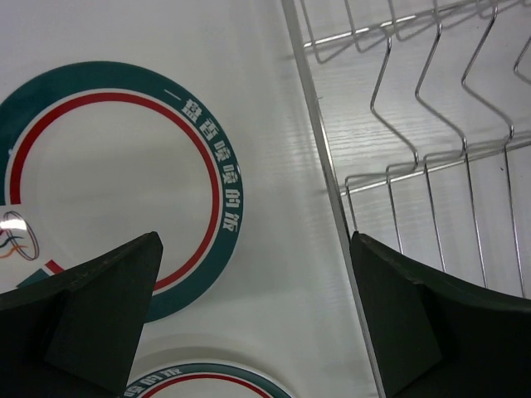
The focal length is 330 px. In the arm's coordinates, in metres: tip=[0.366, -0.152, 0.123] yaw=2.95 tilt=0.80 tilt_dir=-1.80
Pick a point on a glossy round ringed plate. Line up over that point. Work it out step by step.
Glossy round ringed plate: at (113, 155)
Going straight down, the gripper lands at: (254, 212)
Offset right in the picture ≈ -0.109 m
Offset up in the picture ≈ 0.046 m
Picture right, in the arm's axes = (cos(yaw), sin(yaw)) = (cos(2.95), sin(2.95)) = (-0.982, 0.190)
Picture up, in the arm's axes = (-sin(yaw), cos(yaw)) = (-0.190, -0.982)
Move = offset right × picture right + offset up × picture up = -0.109 × (-0.982, 0.190) + 0.046 × (-0.190, -0.982) = (0.098, -0.066) m
Target = tip + move = (0.366, -0.152) + (0.098, -0.066) = (0.464, -0.218) m
Distance to move = √(0.098² + (-0.066)²) = 0.118 m
Lined up before moving (within 0.02 m)? 0.118 ≥ 0.02, so no
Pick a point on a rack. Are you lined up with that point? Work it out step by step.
Rack: at (417, 163)
Going straight down, the gripper lands at: (254, 212)
Offset right in the picture ≈ 0.132 m
Offset up in the picture ≈ 0.038 m
Picture right, in the arm's axes = (cos(yaw), sin(yaw)) = (cos(2.95), sin(2.95)) = (-0.982, 0.190)
Picture up, in the arm's axes = (-sin(yaw), cos(yaw)) = (-0.190, -0.982)
Move = offset right × picture right + offset up × picture up = 0.132 × (-0.982, 0.190) + 0.038 × (-0.190, -0.982) = (-0.137, -0.012) m
Target = tip + move = (0.366, -0.152) + (-0.137, -0.012) = (0.229, -0.164) m
Distance to move = √((-0.137)² + (-0.012)²) = 0.138 m
Lined up (within 0.02 m)? 0.138 ≥ 0.02, so no
